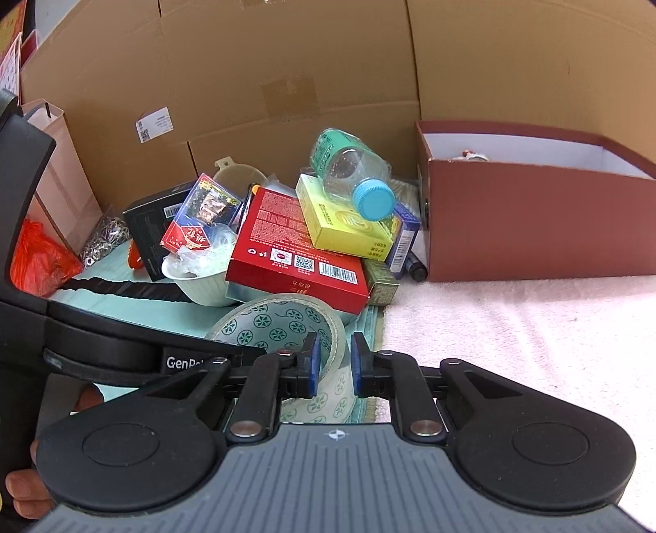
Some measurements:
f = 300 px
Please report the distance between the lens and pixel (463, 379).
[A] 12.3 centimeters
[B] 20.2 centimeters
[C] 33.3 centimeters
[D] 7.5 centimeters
[D] 7.5 centimeters
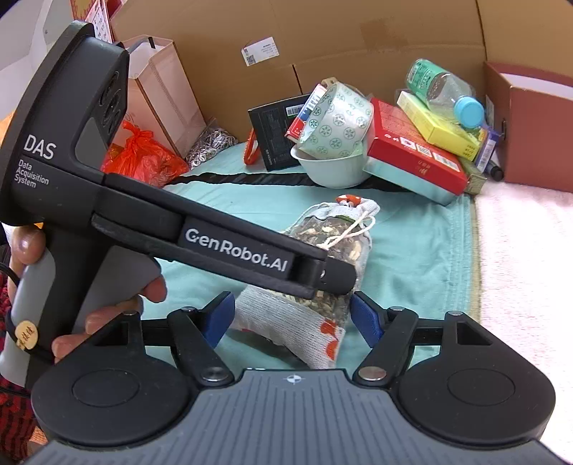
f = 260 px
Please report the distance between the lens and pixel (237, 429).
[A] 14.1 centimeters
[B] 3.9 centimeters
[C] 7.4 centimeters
[B] 3.9 centimeters
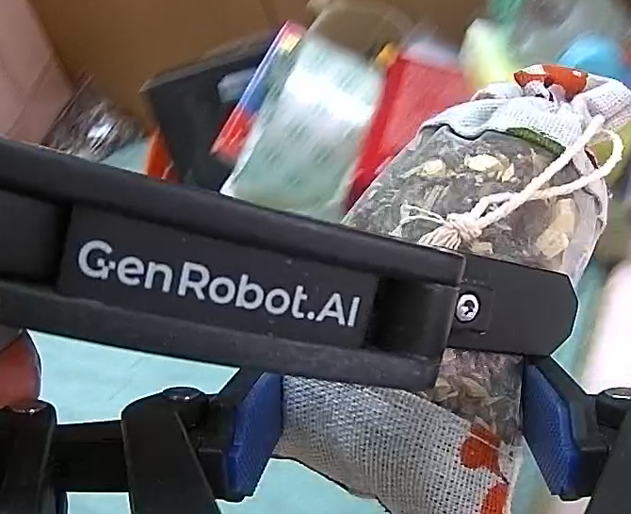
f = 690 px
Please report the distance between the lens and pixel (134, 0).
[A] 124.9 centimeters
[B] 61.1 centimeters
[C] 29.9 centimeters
[B] 61.1 centimeters
